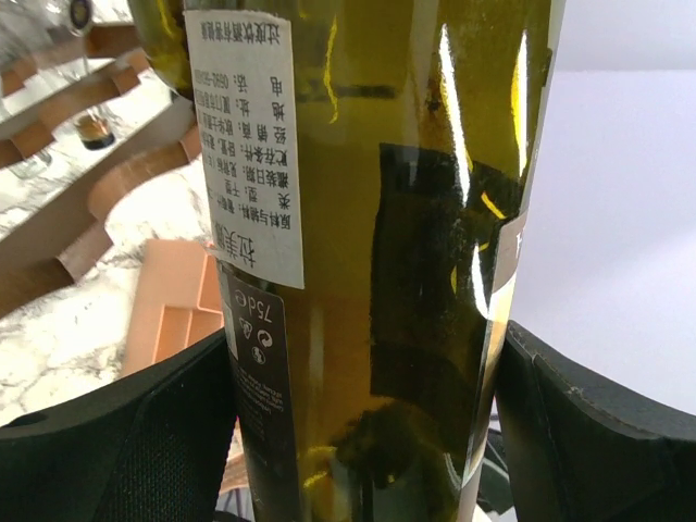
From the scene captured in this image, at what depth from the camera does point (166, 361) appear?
10.6cm

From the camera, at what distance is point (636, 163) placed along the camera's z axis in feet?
2.529

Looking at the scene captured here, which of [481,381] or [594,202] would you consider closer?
[481,381]

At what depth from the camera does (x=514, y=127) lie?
78 millimetres

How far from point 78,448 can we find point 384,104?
6.4cm

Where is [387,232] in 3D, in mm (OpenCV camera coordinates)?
(7, -5, 80)

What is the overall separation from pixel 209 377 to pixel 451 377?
55 millimetres

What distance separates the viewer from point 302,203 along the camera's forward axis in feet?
0.261

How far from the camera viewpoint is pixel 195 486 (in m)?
0.102

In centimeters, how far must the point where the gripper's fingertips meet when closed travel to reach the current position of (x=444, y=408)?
5.5

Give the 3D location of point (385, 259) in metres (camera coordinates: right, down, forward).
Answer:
(0.007, 0.000, 0.081)

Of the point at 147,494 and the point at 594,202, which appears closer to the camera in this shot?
the point at 147,494

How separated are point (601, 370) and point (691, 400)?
14.1 cm

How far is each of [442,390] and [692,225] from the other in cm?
84.7

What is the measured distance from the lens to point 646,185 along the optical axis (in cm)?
76.2

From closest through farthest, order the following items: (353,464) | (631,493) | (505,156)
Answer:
(631,493), (505,156), (353,464)

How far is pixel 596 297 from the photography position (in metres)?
0.770

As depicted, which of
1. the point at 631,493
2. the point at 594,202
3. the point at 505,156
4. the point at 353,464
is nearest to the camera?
the point at 631,493

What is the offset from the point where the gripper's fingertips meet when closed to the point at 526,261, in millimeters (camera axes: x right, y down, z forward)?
(315, -20, 669)

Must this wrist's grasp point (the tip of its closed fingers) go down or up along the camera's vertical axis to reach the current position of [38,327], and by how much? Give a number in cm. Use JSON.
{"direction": "down", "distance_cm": 4.5}

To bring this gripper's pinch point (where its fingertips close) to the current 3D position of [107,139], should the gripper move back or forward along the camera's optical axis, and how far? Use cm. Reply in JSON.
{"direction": "forward", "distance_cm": 32.5}

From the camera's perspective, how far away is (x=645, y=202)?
0.759 meters

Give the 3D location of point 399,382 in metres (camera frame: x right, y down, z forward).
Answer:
(0.010, 0.024, 0.092)

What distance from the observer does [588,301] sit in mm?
774

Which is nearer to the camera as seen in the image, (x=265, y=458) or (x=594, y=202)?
(x=265, y=458)

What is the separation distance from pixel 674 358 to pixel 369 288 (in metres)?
0.842
